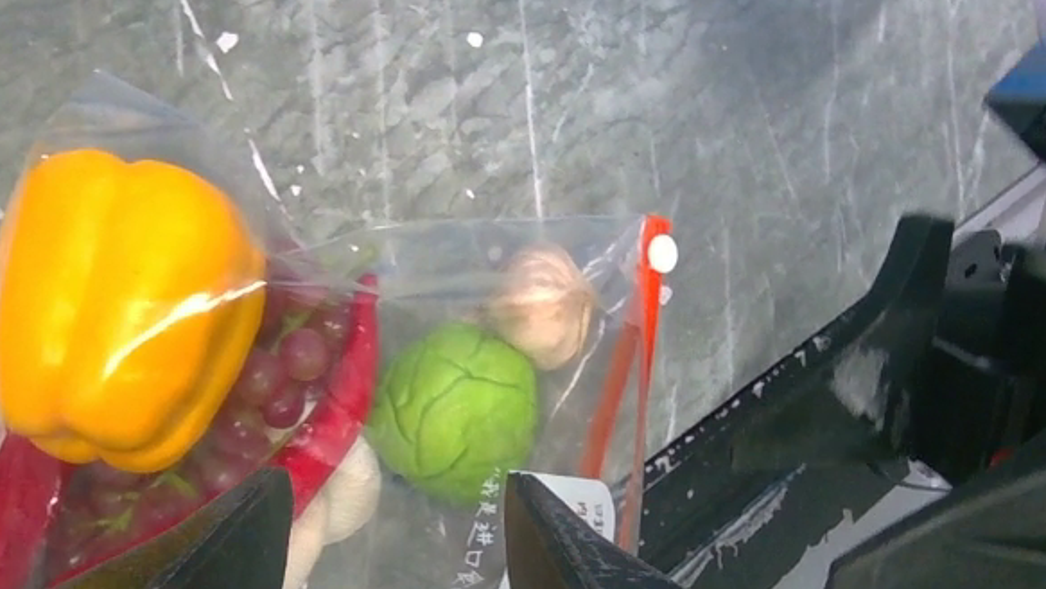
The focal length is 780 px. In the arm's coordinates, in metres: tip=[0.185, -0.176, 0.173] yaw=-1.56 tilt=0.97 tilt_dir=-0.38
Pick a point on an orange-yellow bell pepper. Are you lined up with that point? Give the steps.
Orange-yellow bell pepper: pixel (130, 259)
Spot straight below the gripper: (237, 436)
Error right in the picture ≈ -0.038 m
Error up in the picture ≈ 0.049 m
Picture right, in the arm's axes = (cos(yaw), sin(yaw)) = (cos(-1.56), sin(-1.56)) = (0.011, -1.000)
Picture up, in the arm's axes = (-sin(yaw), cos(yaw)) = (1.000, 0.011)
Move = error right * picture right + error up * picture up = -0.038 * (0.011, -1.000) + 0.049 * (1.000, 0.011) = (0.049, 0.039) m
Target = tip + move = (0.185, -0.176) + (0.049, 0.039) = (0.234, -0.137) m
Length of the move = sqrt(0.049^2 + 0.039^2) = 0.063 m
Lined up (within 0.02 m)? 0.063 >= 0.02, so no
